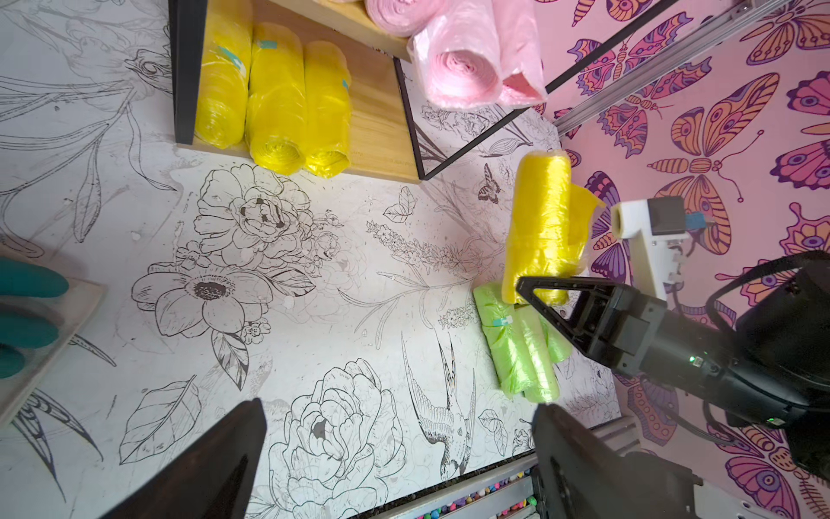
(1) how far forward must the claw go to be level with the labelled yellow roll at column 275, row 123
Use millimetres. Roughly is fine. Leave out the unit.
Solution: 221
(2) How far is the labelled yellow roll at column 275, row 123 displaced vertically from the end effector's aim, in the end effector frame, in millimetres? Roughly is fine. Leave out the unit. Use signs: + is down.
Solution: -68
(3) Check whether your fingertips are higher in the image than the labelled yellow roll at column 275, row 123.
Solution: no
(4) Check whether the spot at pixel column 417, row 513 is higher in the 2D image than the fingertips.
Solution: no
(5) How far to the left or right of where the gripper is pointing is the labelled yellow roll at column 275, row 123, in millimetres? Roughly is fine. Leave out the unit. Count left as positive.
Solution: 113
